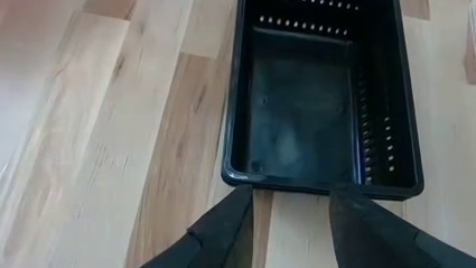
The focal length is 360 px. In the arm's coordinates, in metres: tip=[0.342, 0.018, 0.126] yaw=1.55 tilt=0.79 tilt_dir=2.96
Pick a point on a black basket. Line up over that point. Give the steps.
Black basket: at (320, 135)
Spot straight below the gripper: (244, 258)
Error right in the picture ≈ 0.056 m
Error up in the picture ≈ 0.090 m
Picture right, in the arm's axes = (cos(yaw), sin(yaw)) = (cos(1.55), sin(1.55)) = (0.021, 1.000)
Picture up, in the arm's axes = (-sin(yaw), cos(yaw)) = (-1.000, 0.021)
Move = error right × picture right + error up × picture up = 0.056 × (0.021, 1.000) + 0.090 × (-1.000, 0.021) = (-0.089, 0.058) m
New position = tip + move = (0.342, 0.018) + (-0.089, 0.058) = (0.253, 0.076) m
Length of the move = √((-0.089)² + 0.058²) = 0.106 m
Lined up before moving (within 0.02 m)? 0.106 ≥ 0.02, so no
